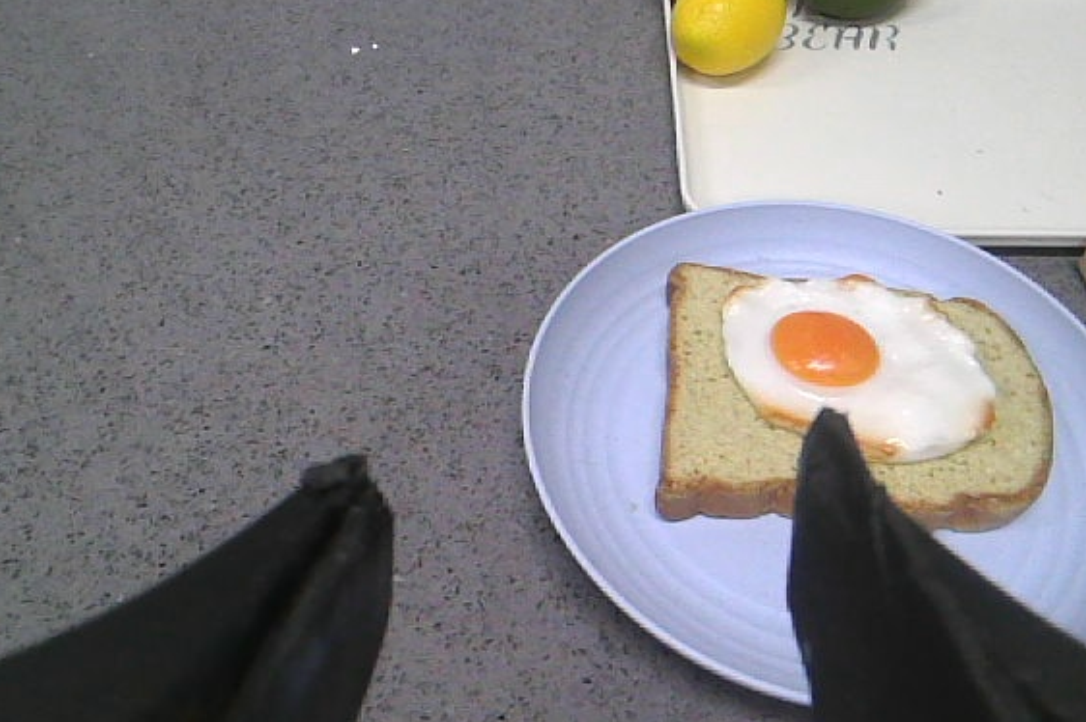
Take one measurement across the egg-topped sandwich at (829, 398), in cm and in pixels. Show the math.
Physical size ≈ 14.1 cm
Endpoints: (669, 390), (1051, 411)
Apparent size = √((1051 - 669)² + (411 - 390)²) = 383 px
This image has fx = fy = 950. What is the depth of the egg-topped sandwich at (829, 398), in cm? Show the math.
Depth = focal length · physical size / apparent size = 950 · 14.1 / 383 = 35.0 cm
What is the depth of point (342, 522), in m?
0.096
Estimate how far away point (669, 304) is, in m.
0.393
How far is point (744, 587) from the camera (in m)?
0.324
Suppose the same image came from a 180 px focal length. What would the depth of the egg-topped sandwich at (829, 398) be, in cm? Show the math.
Depth = focal length · physical size / apparent size = 180 · 14.1 / 383 = 6.6 cm
